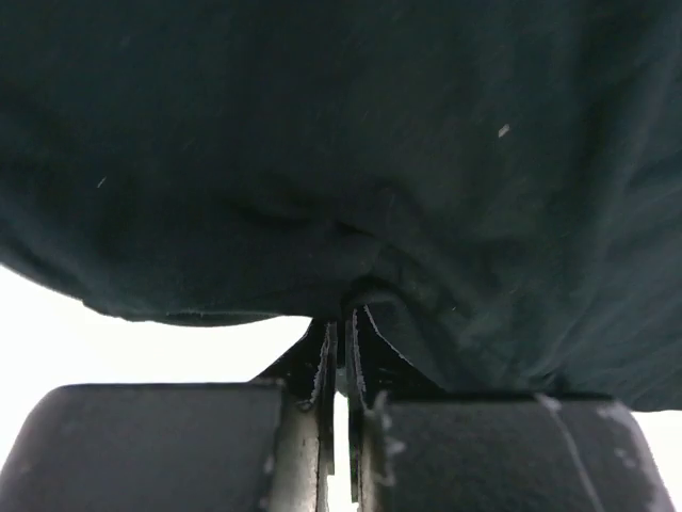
(1) Distance to pixel (423, 292) exceeds distance to the black cloth seen at (353, 213) by how much (centimeters)? Tell me briefly.
Solution: Just about 2.1 centimetres.
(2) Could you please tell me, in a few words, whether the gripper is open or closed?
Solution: Closed, or very nearly so.
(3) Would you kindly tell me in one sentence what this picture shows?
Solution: A robot gripper is at a large piece of dark, wrinkled fabric in front of a bright white background.
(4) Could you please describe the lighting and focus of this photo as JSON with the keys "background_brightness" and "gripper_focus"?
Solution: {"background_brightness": "very bright, washed-out white", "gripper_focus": "somewhat blurry"}
